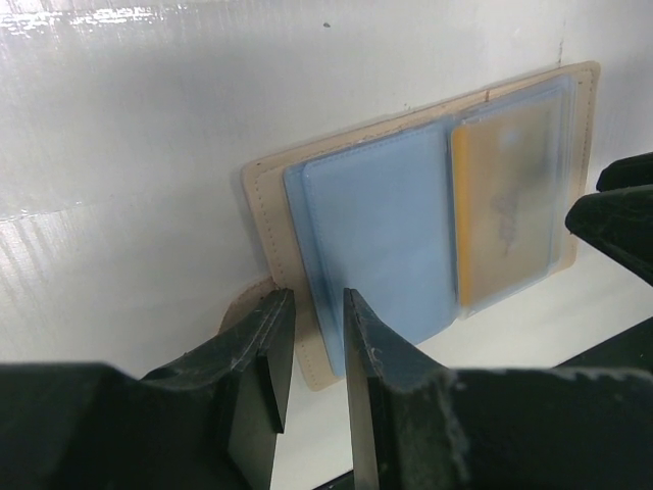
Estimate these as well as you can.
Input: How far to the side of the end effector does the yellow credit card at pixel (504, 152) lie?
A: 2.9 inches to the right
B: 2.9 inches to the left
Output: A
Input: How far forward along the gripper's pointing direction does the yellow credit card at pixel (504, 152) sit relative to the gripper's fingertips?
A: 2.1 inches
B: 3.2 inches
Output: A
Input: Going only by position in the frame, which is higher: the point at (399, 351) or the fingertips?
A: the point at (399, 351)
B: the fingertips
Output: B
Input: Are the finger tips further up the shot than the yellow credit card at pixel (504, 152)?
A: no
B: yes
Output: A
